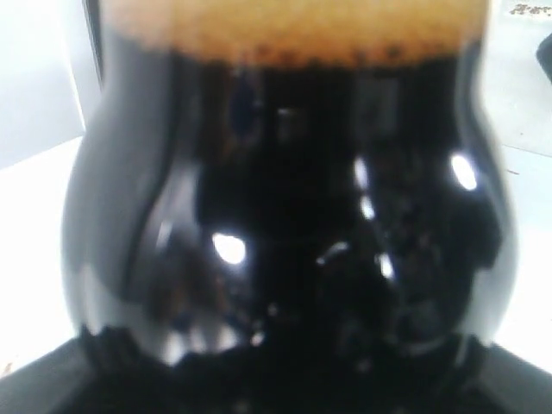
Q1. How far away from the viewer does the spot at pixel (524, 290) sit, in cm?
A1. 27.8 cm.

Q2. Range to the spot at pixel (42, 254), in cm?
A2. 29.8 cm.

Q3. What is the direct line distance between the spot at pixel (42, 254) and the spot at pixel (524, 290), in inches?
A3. 12.8 in.

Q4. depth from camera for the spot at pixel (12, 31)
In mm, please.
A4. 651 mm.

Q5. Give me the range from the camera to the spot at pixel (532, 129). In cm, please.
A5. 48.5 cm.

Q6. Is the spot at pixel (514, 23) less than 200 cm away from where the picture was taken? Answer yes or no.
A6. Yes.

